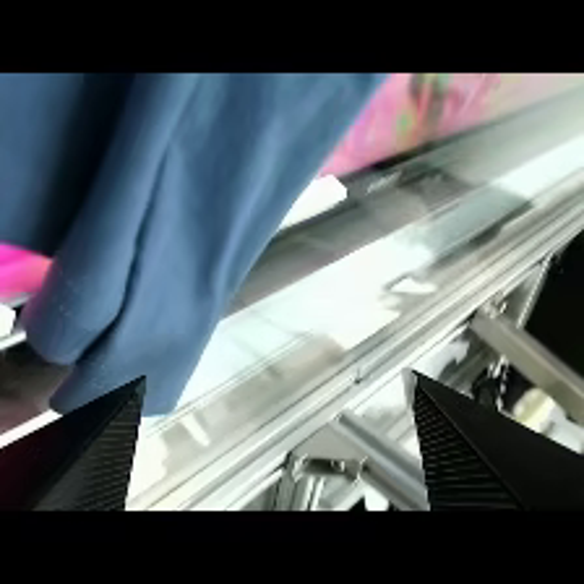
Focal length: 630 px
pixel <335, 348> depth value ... 14.1 inches
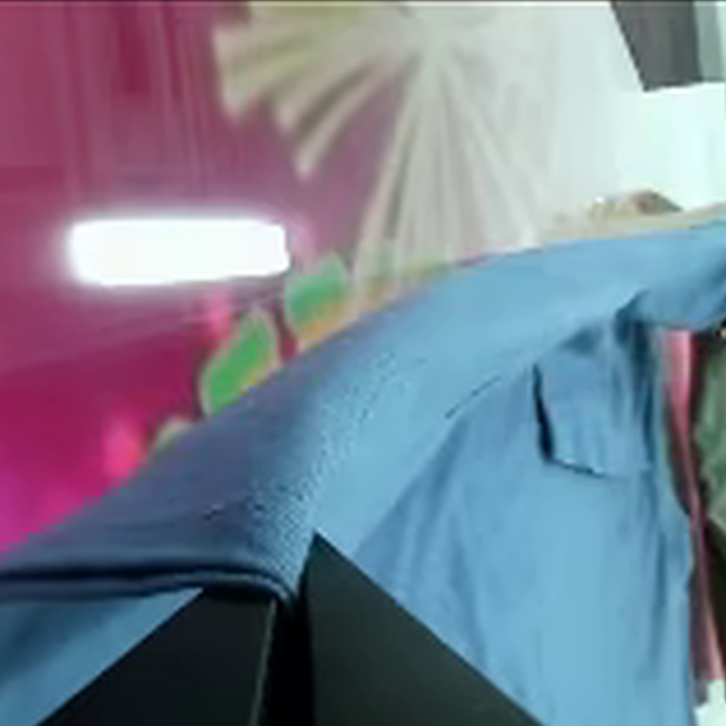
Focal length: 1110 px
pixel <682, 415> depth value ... 34.0 inches
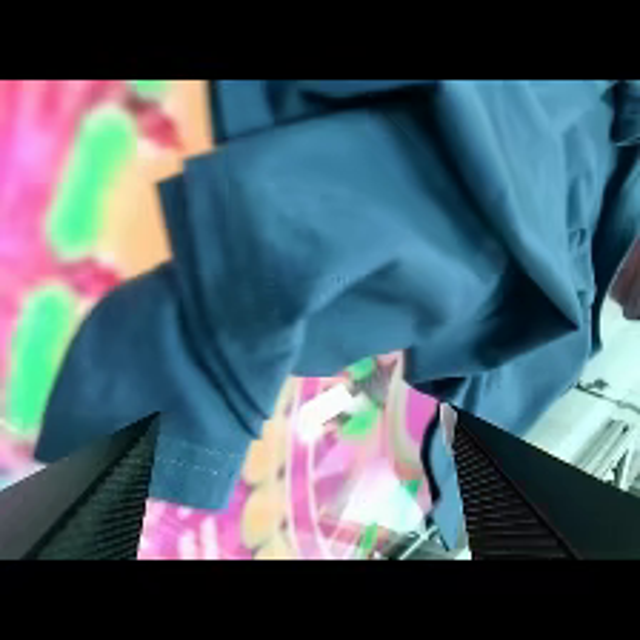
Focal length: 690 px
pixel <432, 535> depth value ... 21.1 inches
